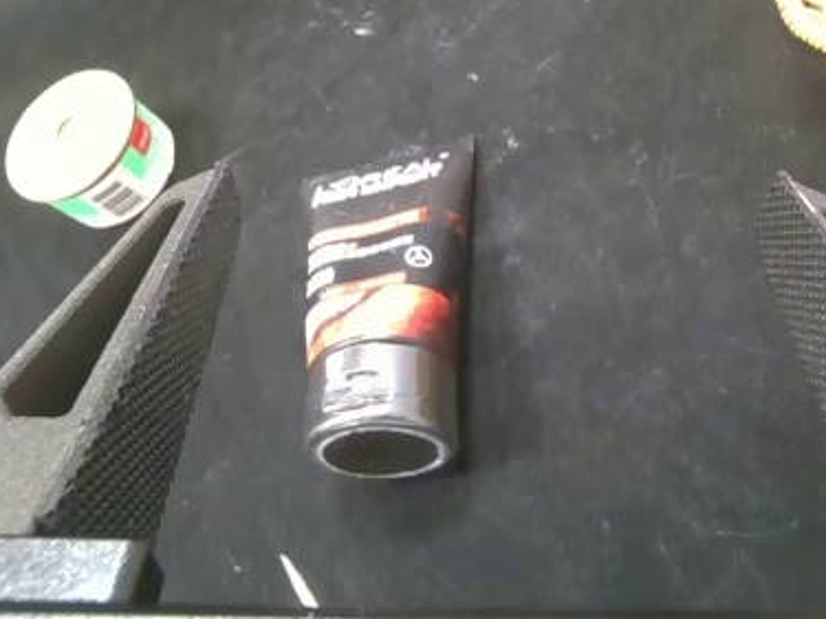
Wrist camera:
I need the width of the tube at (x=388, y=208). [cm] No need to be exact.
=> 5 cm
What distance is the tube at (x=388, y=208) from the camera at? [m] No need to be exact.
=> 0.27 m
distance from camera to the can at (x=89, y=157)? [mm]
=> 308 mm
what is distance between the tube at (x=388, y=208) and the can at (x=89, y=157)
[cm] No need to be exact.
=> 14 cm
